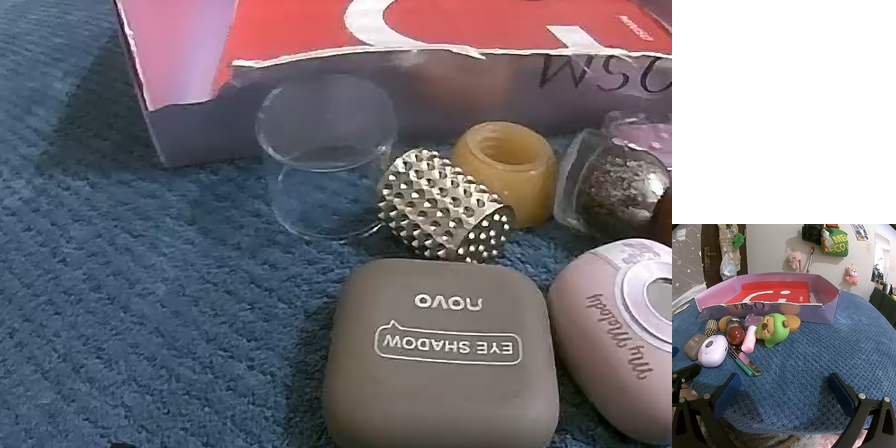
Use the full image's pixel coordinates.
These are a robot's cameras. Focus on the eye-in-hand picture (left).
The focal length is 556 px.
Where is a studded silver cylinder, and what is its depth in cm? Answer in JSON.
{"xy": [446, 207], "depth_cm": 13.9}
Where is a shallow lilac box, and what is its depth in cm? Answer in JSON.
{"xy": [169, 127], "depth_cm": 16.1}
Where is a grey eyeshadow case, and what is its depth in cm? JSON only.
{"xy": [441, 373], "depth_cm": 10.8}
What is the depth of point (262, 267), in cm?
15.0
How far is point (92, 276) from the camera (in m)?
0.15
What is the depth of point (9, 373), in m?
0.12
